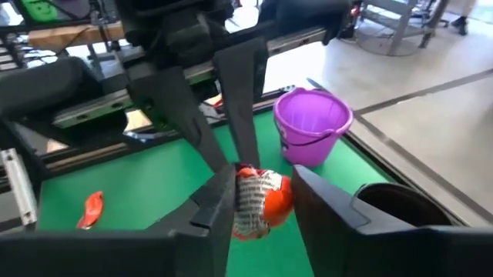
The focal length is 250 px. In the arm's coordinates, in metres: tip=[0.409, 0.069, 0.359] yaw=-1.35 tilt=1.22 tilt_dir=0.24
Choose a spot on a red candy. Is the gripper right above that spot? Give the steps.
Red candy: at (258, 201)
Spot straight below the gripper: (270, 179)
Offset right in the image ≈ -0.005 m
Offset up in the image ≈ -0.010 m
Image right, in the arm's axes = (cos(yaw), sin(yaw)) = (cos(-1.35), sin(-1.35)) = (0.219, -0.976)
Image up, in the arm's axes = (-sin(yaw), cos(yaw)) = (0.976, 0.219)
Move = offset right × image right + offset up × image up = -0.005 × (0.219, -0.976) + (-0.010) × (0.976, 0.219) = (-0.011, 0.003) m
Target = tip + move = (0.409, 0.069) + (-0.011, 0.003) = (0.398, 0.072) m
Distance to move = √((-0.011)² + 0.003²) = 0.011 m
Lined up (within 0.02 m)? 0.011 < 0.02, so yes
